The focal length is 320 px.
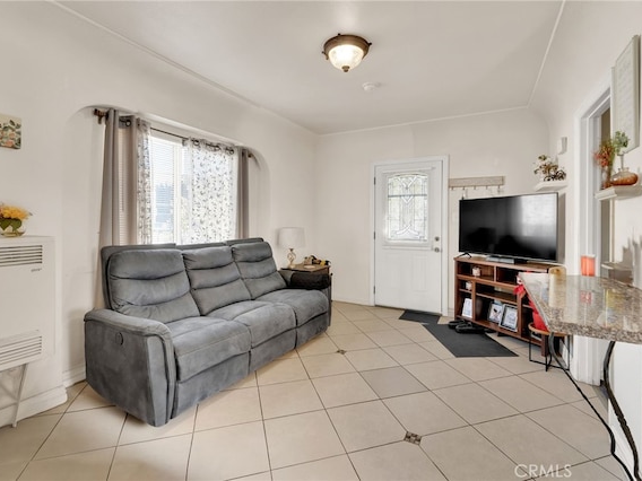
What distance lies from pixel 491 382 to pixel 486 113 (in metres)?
3.20

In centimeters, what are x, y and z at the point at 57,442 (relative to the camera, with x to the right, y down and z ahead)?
(-151, 116, 187)

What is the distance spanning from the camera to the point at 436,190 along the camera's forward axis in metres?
4.32

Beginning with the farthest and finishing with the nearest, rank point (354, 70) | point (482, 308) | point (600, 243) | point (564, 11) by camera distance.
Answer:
point (482, 308)
point (354, 70)
point (600, 243)
point (564, 11)

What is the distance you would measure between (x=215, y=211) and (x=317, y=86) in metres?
1.80

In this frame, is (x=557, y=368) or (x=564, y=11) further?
(x=557, y=368)

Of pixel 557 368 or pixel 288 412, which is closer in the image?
pixel 288 412

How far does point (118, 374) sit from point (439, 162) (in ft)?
13.5

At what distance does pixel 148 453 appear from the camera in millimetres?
1784

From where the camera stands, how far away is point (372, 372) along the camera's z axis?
9.02 ft

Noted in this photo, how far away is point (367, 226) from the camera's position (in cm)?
484

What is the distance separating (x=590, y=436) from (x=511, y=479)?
0.71 meters

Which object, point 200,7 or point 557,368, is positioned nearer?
point 200,7

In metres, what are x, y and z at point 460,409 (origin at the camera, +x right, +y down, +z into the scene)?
(0.95, 1.15, 2.16)

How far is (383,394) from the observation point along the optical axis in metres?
2.38

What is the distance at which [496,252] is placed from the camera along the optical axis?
360cm

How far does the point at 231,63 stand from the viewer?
2.82 metres

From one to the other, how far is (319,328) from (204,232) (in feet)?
5.51

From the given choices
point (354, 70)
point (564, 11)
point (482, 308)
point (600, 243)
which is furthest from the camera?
point (482, 308)

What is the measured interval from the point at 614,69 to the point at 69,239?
12.3ft

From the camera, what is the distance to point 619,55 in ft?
5.42

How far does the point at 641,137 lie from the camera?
1.44 meters

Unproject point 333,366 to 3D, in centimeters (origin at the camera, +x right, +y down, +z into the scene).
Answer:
(12, 112, 285)
